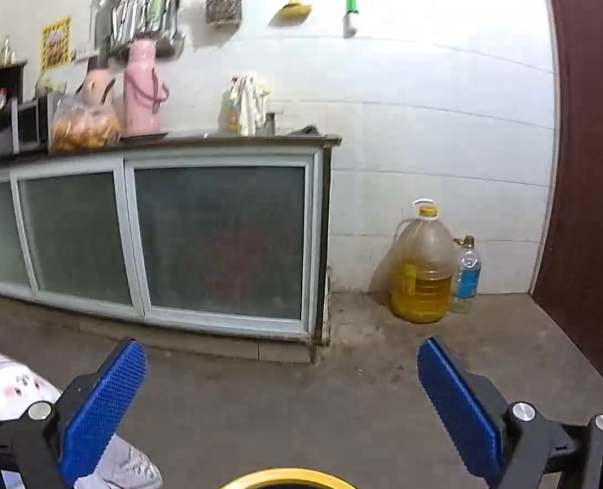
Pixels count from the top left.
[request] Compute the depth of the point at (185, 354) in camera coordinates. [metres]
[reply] Approximately 1.142 m.
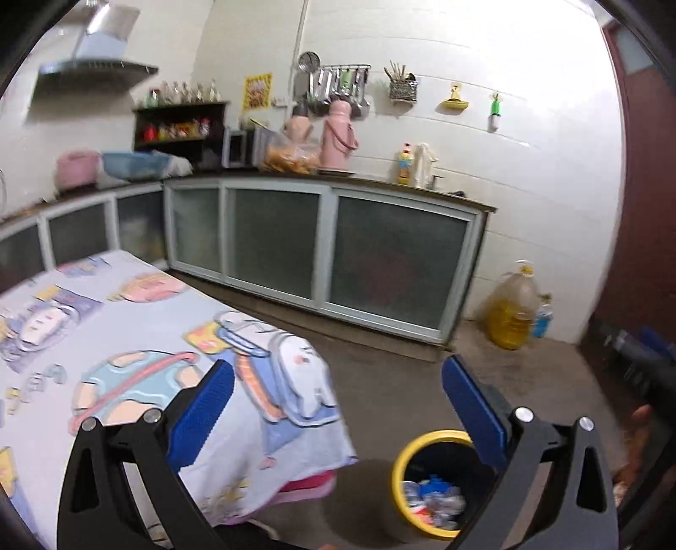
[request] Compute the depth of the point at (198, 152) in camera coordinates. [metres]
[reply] Approximately 1.702 m.
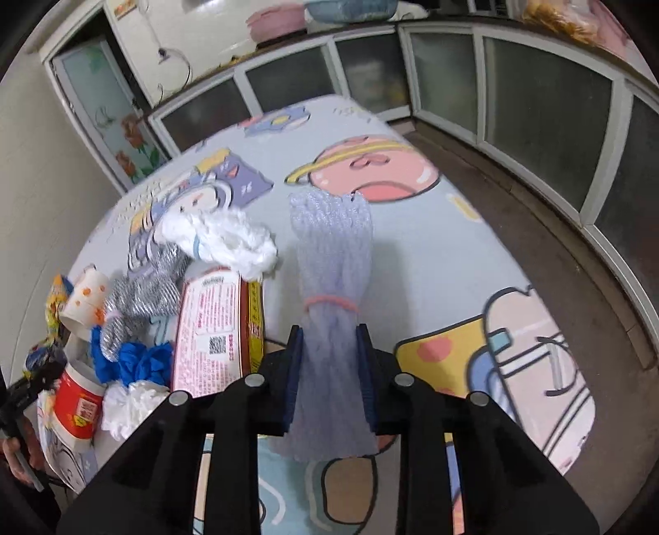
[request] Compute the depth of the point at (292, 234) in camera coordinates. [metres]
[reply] Approximately 0.230 m.
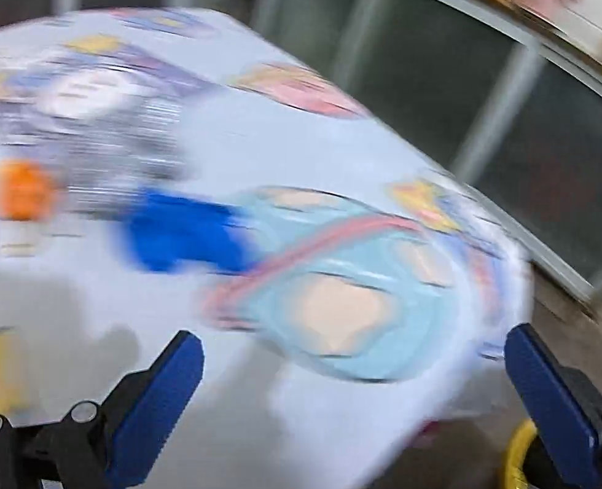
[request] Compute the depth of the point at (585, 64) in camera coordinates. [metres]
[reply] Approximately 0.693 m.
